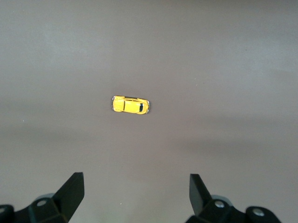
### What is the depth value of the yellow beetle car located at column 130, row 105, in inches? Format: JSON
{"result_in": 20.5}

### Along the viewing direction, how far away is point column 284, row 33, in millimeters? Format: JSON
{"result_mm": 501}

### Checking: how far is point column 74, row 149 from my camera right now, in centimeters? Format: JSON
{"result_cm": 58.8}

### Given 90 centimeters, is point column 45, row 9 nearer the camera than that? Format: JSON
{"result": true}

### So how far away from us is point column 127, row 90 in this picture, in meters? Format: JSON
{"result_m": 0.546}

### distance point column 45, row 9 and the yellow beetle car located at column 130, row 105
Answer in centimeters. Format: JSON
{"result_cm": 35.9}

